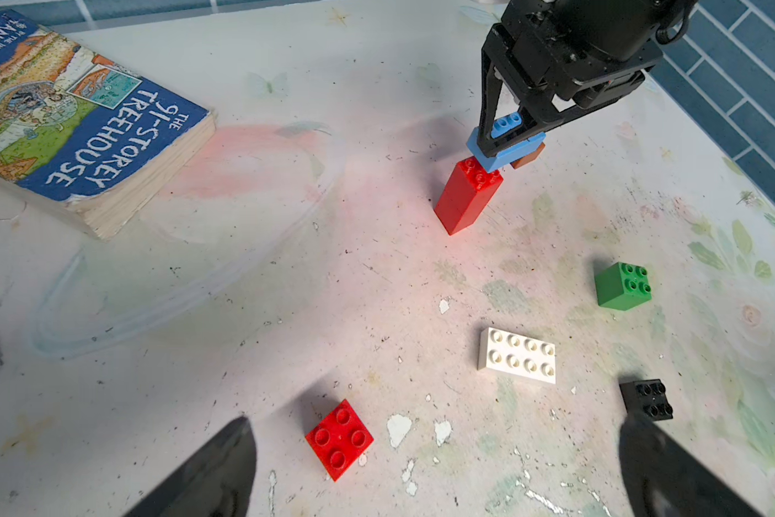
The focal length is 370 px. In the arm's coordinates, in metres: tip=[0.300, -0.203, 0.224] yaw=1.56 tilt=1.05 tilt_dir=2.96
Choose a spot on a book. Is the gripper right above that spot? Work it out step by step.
Book: at (63, 112)
Where the gripper would land: (359, 442)
Error right in the picture ~ -0.252 m
Error up in the picture ~ 0.210 m
Picture right, in the arm's axes = (cos(yaw), sin(yaw)) = (cos(1.56), sin(1.56)) = (0.011, 1.000)
Picture up, in the arm's axes = (-sin(yaw), cos(yaw)) = (-1.000, 0.011)
Move = error right * picture right + error up * picture up = -0.252 * (0.011, 1.000) + 0.210 * (-1.000, 0.011) = (-0.213, -0.250) m
Target = tip + move = (0.300, -0.203) + (-0.213, -0.250) = (0.087, -0.453) m
Length of the move = sqrt((-0.213)**2 + (-0.250)**2) = 0.328 m
Lined up (within 0.02 m)? 0.328 >= 0.02, so no
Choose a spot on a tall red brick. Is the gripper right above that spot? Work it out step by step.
Tall red brick: at (468, 199)
Where the gripper would land: (359, 442)
Error right in the picture ~ 0.074 m
Error up in the picture ~ 0.172 m
Picture right, in the arm's axes = (cos(yaw), sin(yaw)) = (cos(1.56), sin(1.56)) = (0.011, 1.000)
Picture up, in the arm's axes = (-sin(yaw), cos(yaw)) = (-1.000, 0.011)
Move = error right * picture right + error up * picture up = 0.074 * (0.011, 1.000) + 0.172 * (-1.000, 0.011) = (-0.171, 0.076) m
Target = tip + move = (0.300, -0.203) + (-0.171, 0.076) = (0.129, -0.127) m
Length of the move = sqrt((-0.171)**2 + 0.076**2) = 0.187 m
Lined up (within 0.02 m)? 0.187 >= 0.02, so no
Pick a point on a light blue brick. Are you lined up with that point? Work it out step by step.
Light blue brick: at (498, 155)
Where the gripper would land: (359, 442)
Error right in the picture ~ 0.073 m
Error up in the picture ~ 0.168 m
Picture right, in the arm's axes = (cos(yaw), sin(yaw)) = (cos(1.56), sin(1.56)) = (0.011, 1.000)
Picture up, in the arm's axes = (-sin(yaw), cos(yaw)) = (-1.000, 0.011)
Move = error right * picture right + error up * picture up = 0.073 * (0.011, 1.000) + 0.168 * (-1.000, 0.011) = (-0.167, 0.075) m
Target = tip + move = (0.300, -0.203) + (-0.167, 0.075) = (0.133, -0.128) m
Length of the move = sqrt((-0.167)**2 + 0.075**2) = 0.183 m
Lined up (within 0.02 m)? 0.183 >= 0.02, so no
